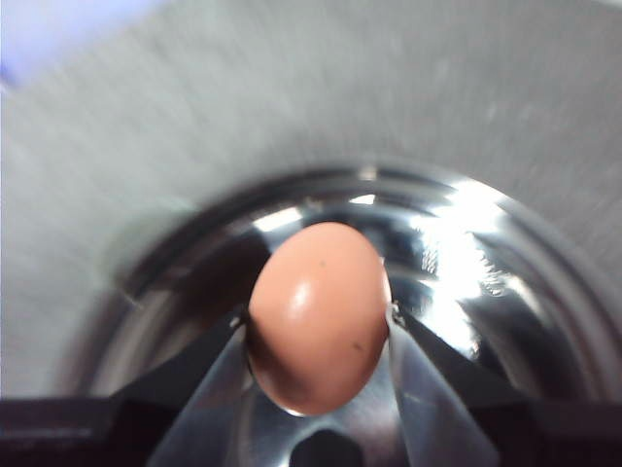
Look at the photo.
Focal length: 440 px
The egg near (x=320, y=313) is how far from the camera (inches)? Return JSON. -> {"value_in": 4}
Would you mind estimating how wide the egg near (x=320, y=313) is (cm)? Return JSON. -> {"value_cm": 4}
